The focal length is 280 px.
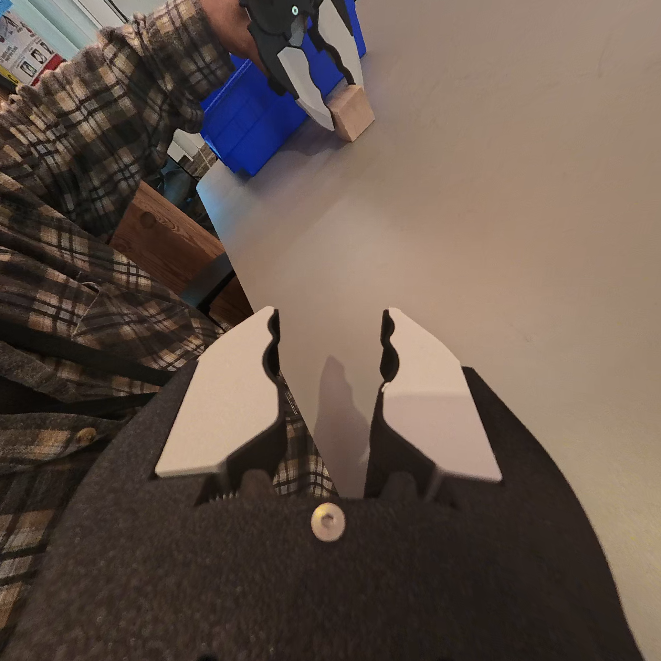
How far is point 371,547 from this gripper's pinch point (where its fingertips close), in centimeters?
10.8

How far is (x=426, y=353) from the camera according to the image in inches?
3.82

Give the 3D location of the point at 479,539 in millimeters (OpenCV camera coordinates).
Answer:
(25, 36, 47)

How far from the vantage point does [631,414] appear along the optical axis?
0.406 feet

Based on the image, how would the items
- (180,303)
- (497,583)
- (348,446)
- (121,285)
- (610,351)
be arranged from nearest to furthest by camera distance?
1. (497,583)
2. (610,351)
3. (348,446)
4. (121,285)
5. (180,303)

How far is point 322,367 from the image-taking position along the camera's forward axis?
22.8 centimetres

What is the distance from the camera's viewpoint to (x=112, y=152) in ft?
1.17

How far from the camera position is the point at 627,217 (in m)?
0.16

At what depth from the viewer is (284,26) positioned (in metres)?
0.28

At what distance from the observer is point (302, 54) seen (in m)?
0.30

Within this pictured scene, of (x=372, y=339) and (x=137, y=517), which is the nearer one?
(x=137, y=517)

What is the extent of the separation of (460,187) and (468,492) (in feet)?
0.79

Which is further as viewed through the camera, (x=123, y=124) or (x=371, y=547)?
(x=123, y=124)

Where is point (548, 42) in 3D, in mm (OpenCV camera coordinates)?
(191, -252, 242)

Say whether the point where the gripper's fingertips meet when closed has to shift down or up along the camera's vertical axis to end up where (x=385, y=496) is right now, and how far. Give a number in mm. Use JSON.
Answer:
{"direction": "down", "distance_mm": 43}

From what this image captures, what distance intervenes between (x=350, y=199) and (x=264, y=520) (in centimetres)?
31.0

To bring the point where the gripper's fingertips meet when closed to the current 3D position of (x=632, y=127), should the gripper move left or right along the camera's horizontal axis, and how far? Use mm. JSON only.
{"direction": "right", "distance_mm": 190}

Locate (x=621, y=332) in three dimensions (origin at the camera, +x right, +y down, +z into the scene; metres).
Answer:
(0.144, 0.001, 0.137)

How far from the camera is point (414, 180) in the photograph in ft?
0.85

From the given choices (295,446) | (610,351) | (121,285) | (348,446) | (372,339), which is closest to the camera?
(610,351)

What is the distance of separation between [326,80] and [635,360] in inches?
20.69

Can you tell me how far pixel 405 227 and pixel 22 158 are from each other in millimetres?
423

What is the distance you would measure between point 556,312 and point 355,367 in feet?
0.42

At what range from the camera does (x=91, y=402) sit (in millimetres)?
227

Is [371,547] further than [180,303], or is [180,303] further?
[180,303]

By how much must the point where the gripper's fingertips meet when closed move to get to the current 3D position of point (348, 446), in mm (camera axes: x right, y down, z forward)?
(12, 88, 45)

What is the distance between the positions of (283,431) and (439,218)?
21.9 cm
